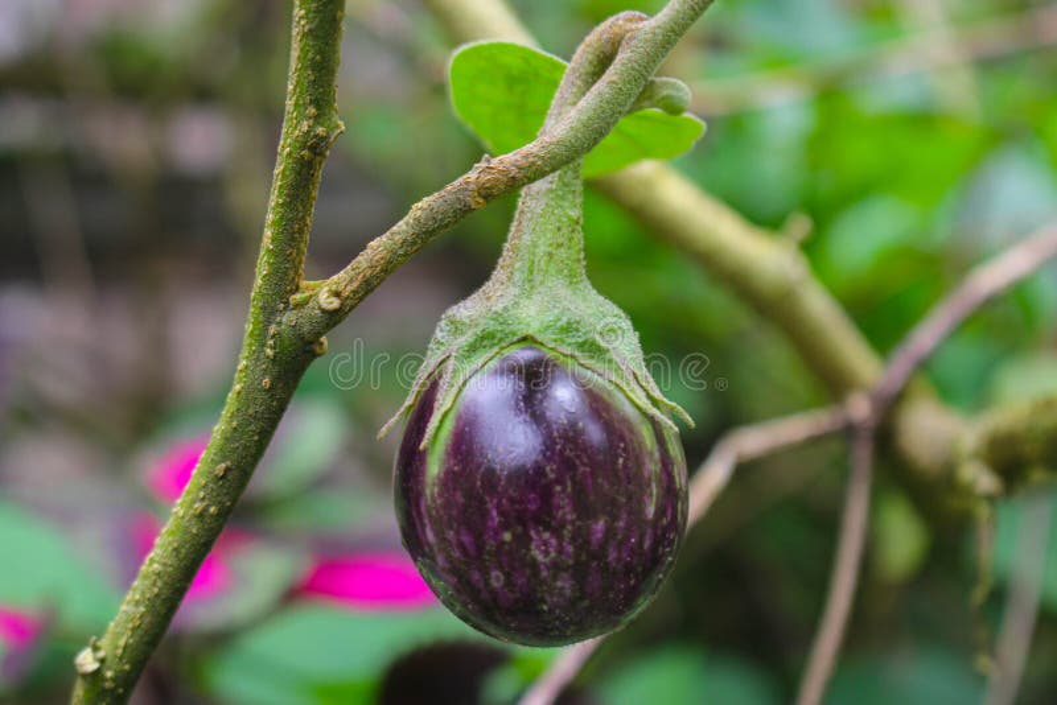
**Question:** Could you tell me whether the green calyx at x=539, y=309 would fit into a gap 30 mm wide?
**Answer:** no

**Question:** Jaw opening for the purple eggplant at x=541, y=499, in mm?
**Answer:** roughly 49 mm

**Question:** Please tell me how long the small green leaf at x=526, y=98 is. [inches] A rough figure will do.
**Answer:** roughly 2 in

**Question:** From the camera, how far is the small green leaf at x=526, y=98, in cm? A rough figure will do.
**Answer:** roughly 30 cm

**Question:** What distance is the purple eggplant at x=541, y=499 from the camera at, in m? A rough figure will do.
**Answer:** roughly 0.26 m

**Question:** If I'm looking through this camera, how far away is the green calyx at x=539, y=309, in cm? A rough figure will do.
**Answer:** roughly 28 cm

